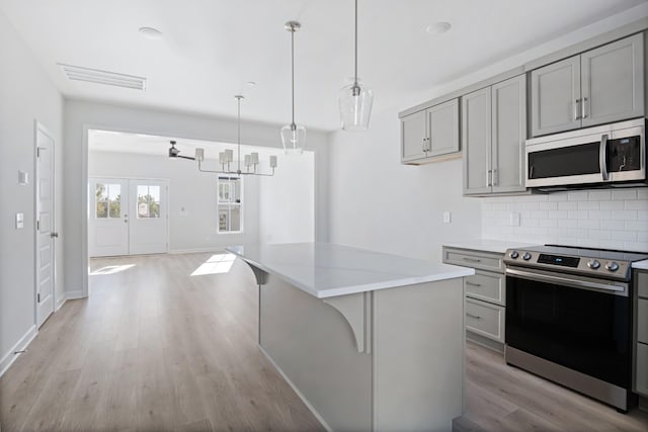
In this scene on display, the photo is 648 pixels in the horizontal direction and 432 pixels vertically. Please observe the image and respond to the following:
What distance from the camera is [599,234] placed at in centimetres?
262

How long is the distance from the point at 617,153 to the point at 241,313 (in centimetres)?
369

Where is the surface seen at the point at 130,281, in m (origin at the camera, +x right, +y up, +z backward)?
(-3.22, -1.09, -5.67)

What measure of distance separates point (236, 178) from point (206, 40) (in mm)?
7347

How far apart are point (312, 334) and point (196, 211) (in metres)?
8.18

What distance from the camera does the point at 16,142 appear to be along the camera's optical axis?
2834 millimetres

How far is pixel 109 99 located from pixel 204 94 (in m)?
1.33

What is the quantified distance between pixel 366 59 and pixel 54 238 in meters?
4.05

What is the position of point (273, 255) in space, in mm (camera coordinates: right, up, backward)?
(-329, -260, -2242)

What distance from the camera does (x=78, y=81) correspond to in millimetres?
3861

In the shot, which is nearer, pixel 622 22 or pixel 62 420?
pixel 62 420

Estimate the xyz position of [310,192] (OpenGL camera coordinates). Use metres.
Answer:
(-0.28, 0.47, -6.93)

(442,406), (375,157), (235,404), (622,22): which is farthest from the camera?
(375,157)

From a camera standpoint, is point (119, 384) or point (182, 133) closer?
point (119, 384)

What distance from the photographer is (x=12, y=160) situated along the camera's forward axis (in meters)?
2.75

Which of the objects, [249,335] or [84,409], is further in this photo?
[249,335]

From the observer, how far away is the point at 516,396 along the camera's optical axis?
7.17ft

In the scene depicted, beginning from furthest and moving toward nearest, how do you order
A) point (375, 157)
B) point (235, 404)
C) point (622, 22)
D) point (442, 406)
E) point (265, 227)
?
1. point (265, 227)
2. point (375, 157)
3. point (622, 22)
4. point (235, 404)
5. point (442, 406)

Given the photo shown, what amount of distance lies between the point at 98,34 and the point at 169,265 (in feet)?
17.3

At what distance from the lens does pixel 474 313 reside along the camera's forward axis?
2.95 metres

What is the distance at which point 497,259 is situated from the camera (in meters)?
2.75

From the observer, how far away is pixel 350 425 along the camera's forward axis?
1671 mm

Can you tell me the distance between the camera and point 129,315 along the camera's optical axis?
3.88m
